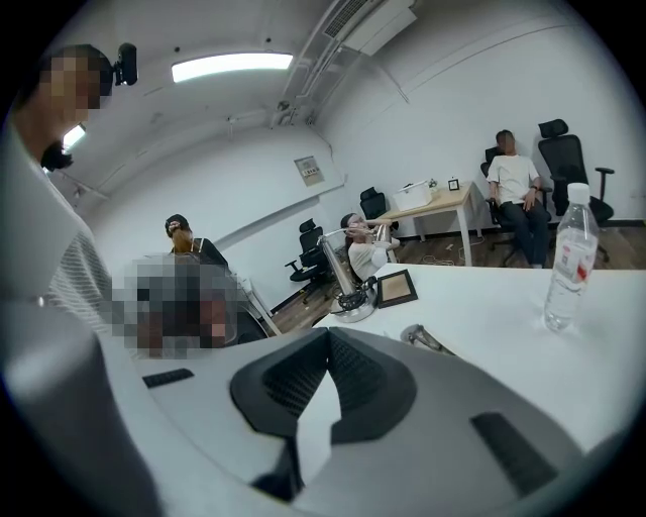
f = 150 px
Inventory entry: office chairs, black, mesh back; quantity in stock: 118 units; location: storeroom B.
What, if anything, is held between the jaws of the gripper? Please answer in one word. Nothing
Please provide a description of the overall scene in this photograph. The photograph shows a white-walled room with several people, office chairs and tables, viewed through a wide-angle lens. A black gripper is in the foreground, beside a white tabletop with several items on it. Parts of the image, including some faces, have been pixelated.
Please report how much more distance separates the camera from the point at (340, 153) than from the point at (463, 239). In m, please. 1.68m
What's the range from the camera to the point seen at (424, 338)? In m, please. 0.24m
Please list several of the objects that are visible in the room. Bottle, picture frame, office chairs, tables, ceiling light
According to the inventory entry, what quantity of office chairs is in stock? 118 units
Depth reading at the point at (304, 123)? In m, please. 2.57m
